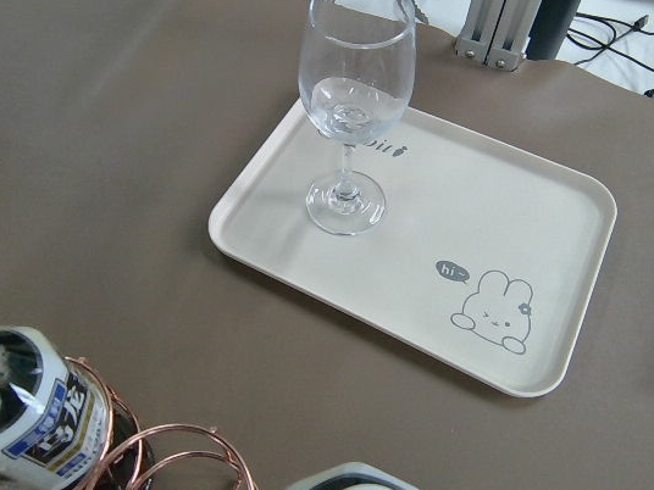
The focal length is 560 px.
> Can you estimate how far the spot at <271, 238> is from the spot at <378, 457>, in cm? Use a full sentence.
The spot at <271, 238> lies at a distance from the spot at <378, 457> of about 19.6 centimeters.
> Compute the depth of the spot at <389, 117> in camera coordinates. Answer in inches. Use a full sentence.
The z-distance from the camera to the spot at <389, 117> is 14.6 inches.
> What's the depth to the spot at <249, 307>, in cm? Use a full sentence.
Seen from the camera, the spot at <249, 307> lies at a depth of 44.8 centimeters.
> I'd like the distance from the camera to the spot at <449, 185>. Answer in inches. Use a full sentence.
The camera is separated from the spot at <449, 185> by 20.1 inches.
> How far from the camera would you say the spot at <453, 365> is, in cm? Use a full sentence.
Along the camera's viewing axis, the spot at <453, 365> is 41.8 centimeters out.
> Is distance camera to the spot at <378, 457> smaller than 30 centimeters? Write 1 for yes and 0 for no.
0
